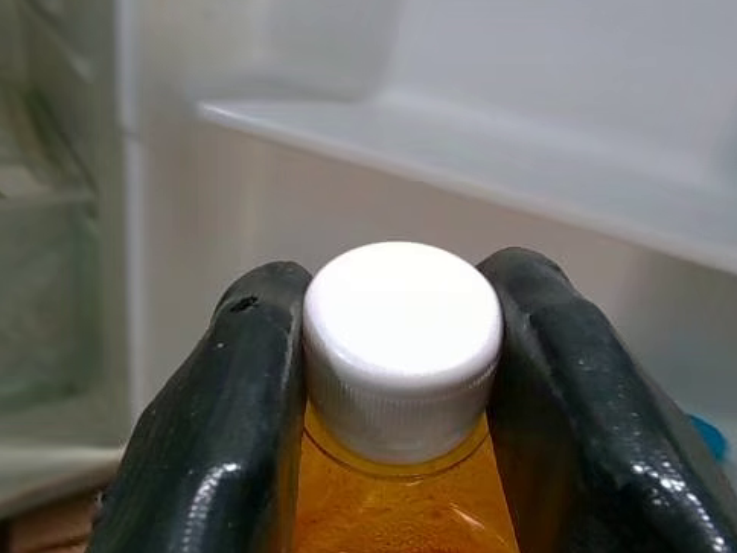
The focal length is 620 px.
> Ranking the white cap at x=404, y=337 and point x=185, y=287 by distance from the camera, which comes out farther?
point x=185, y=287
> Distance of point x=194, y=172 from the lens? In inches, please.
around 11.3 inches
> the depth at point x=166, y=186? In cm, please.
around 28.3 centimetres
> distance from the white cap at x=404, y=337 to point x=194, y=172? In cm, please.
around 23.5 centimetres
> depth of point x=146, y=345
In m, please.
around 0.323 metres
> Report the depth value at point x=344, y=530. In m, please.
around 0.092 metres
